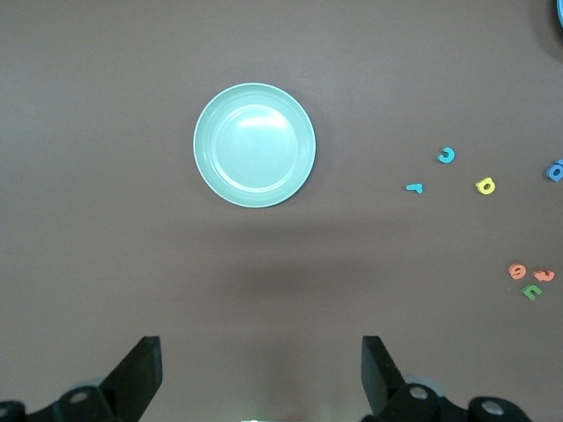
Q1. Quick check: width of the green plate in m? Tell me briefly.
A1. 0.197 metres or so.

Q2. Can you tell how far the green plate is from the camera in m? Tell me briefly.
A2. Close to 0.564 metres.

